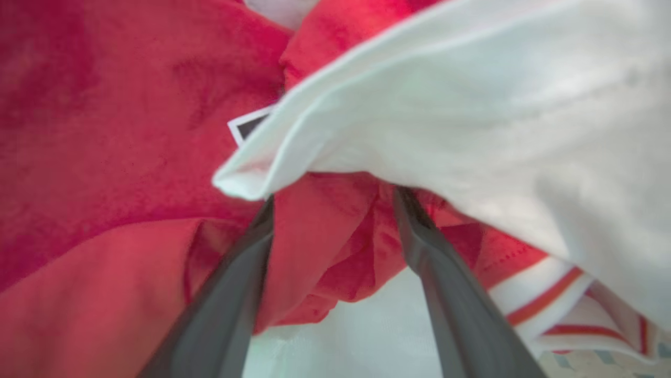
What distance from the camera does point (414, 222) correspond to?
3.35 inches

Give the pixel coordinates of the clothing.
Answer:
(105, 132)
